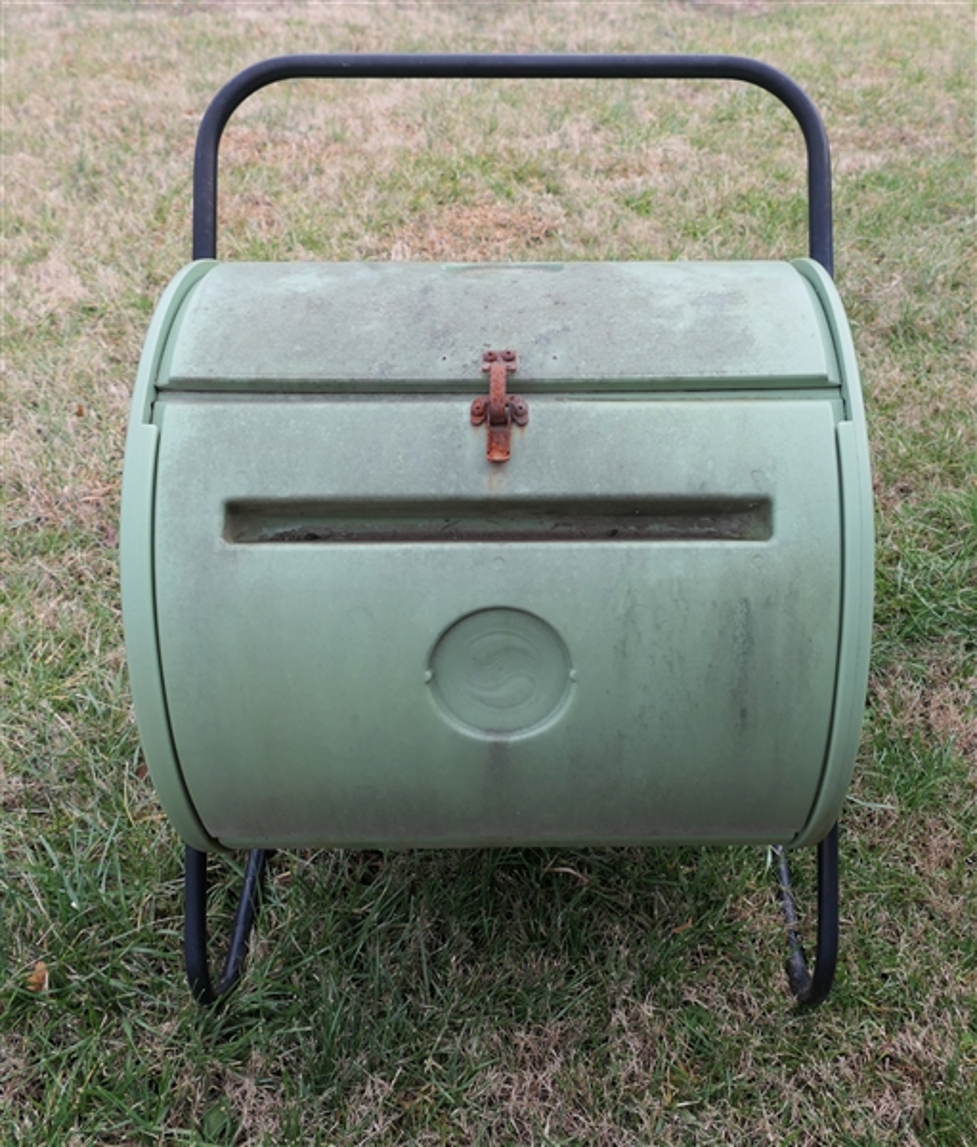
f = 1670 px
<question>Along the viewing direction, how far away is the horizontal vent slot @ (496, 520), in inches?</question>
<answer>59.4</answer>
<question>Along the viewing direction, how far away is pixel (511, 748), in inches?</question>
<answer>59.7</answer>
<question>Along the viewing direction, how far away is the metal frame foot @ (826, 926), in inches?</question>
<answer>68.7</answer>
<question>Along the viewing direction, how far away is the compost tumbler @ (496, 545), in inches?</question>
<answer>57.9</answer>
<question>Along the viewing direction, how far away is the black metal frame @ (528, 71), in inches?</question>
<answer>69.9</answer>
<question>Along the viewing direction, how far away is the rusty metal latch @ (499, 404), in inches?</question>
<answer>57.9</answer>
